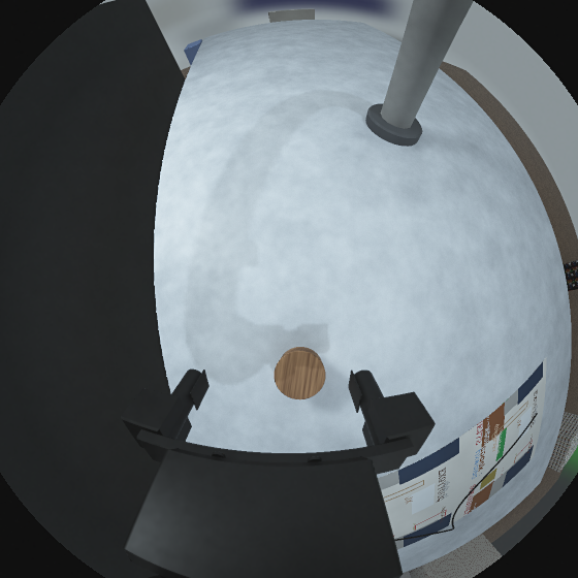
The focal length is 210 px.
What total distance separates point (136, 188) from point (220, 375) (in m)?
0.503

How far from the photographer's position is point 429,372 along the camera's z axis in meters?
0.188

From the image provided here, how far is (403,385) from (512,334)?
0.668 feet

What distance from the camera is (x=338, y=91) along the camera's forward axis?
0.259 m

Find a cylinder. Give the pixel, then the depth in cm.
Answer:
[299, 374], 17.1 cm

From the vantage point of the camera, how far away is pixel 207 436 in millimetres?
195

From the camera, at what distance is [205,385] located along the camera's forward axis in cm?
11.5

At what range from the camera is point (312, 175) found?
231 millimetres

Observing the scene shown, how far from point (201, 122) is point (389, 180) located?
0.319 metres

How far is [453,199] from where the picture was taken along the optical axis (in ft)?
0.704

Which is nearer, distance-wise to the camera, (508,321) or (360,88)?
(508,321)

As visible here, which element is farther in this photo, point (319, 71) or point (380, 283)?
point (319, 71)

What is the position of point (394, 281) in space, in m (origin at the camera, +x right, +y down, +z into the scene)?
(0.112, -0.008, 0.206)

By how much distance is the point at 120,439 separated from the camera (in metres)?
0.216

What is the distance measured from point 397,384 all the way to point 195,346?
22.2cm

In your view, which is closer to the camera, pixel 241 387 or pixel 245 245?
pixel 241 387

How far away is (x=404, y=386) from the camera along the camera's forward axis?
189mm

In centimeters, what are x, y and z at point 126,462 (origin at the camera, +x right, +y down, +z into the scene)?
(-28.0, 30.0, 20.0)
